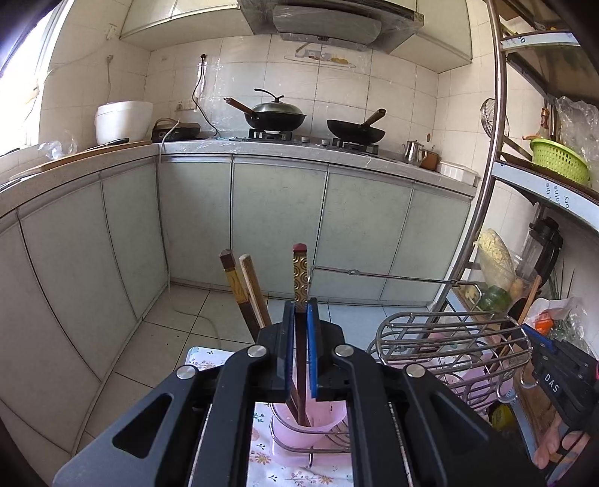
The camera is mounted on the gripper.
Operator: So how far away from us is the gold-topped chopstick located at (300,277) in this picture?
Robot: Around 10.9 centimetres
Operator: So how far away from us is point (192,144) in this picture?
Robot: Around 82.9 centimetres
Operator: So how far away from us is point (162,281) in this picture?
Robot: Around 106.6 centimetres
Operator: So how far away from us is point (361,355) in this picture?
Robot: Around 7.4 centimetres
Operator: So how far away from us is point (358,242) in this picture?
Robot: Around 104.6 centimetres
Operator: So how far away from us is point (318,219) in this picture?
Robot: Around 99.8 centimetres
